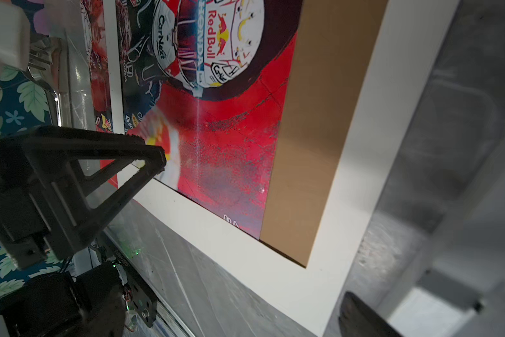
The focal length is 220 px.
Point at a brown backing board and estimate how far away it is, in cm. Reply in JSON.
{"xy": [339, 18], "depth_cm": 11.2}
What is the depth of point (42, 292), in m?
0.296
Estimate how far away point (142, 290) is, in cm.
34.0
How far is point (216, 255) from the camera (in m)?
0.218
